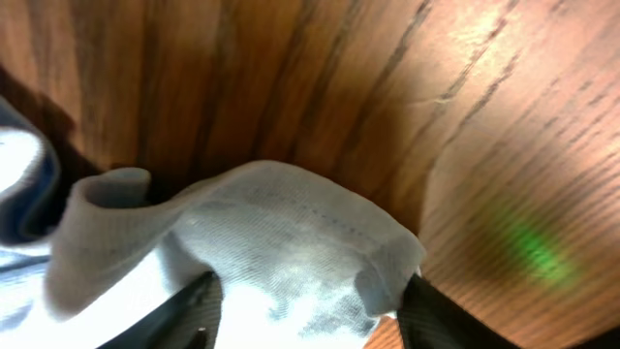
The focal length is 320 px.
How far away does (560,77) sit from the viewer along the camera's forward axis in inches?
2.38

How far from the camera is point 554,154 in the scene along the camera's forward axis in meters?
0.07

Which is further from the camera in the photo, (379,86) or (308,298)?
(308,298)

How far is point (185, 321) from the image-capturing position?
0.227 ft

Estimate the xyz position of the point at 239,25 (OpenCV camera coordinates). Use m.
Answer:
(-0.012, -0.026, 0.054)

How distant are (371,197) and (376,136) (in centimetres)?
1.6

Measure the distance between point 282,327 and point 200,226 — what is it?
0.146 feet

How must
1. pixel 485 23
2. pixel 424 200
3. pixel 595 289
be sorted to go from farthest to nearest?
pixel 595 289 → pixel 424 200 → pixel 485 23

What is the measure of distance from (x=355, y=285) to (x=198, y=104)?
62 millimetres

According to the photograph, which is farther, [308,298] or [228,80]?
[308,298]

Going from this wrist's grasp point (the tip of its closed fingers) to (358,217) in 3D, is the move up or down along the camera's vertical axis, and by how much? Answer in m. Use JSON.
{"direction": "up", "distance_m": 0.024}

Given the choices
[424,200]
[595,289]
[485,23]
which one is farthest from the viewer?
[595,289]

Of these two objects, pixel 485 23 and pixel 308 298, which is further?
pixel 308 298

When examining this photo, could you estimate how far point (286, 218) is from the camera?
0.07 m

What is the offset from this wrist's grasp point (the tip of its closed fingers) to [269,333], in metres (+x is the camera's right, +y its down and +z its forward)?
(-0.012, 0.016, 0.005)

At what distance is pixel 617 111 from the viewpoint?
6.5cm

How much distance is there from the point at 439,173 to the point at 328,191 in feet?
0.09

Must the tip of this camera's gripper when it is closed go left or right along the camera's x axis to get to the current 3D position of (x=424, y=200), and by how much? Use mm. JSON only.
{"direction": "right", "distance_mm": 30}

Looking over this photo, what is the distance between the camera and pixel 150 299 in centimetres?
8.8

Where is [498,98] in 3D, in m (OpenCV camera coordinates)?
(0.039, -0.015, 0.063)

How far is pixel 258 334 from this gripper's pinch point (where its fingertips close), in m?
0.02

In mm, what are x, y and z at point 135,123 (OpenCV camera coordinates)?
(-36, -10, 66)

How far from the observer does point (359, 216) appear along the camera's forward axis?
75mm

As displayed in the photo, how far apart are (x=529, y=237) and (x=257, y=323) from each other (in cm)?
8.4

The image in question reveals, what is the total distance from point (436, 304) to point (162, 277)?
0.07m

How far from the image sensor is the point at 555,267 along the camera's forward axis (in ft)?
0.32

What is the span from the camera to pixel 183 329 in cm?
6.8
